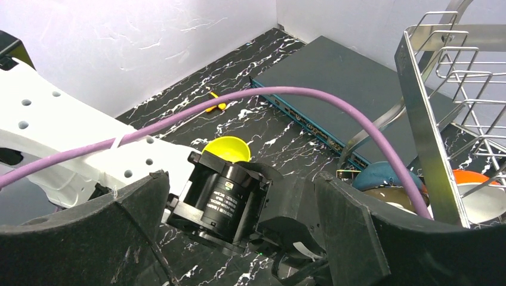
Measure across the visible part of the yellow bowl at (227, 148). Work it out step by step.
Real size ≈ 9.9 cm
Edges: (210, 141), (250, 155)
Apparent size = √((250 − 210)² + (155 − 141)²) = 42 px
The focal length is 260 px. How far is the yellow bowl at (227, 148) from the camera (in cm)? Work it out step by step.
Distance from the camera = focal length × real size / apparent size = 260 × 9.9 / 42 = 61.3 cm
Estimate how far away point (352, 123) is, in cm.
60.7
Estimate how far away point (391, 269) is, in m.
0.068
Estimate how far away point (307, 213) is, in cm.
18.9
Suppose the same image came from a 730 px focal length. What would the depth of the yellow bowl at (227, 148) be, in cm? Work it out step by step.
Distance from the camera = focal length × real size / apparent size = 730 × 9.9 / 42 = 172.1 cm
